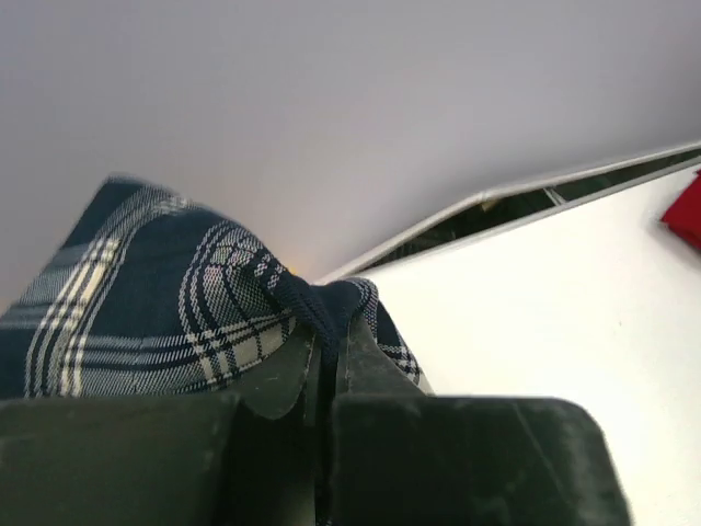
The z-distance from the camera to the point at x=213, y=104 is 14.6 inches.
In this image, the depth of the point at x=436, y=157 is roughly 21.6 inches.
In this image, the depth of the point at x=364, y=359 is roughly 3.7 inches.
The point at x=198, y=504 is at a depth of 1.2 inches.
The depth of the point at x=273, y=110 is 15.8 inches.
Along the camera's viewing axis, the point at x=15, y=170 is 13.5 inches out.
